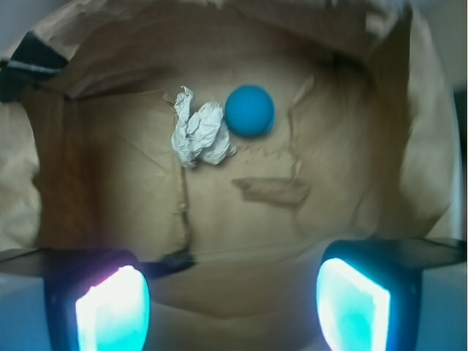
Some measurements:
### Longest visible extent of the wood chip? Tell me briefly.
2.2in or so.

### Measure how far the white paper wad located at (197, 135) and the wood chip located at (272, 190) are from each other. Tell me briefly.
About 3.1in, straight-line.

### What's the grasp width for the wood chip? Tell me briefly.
0.9in

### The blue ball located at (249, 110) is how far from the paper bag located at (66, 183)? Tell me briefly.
My estimate is 6.6in.

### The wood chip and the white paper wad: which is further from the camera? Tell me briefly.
The wood chip is further.

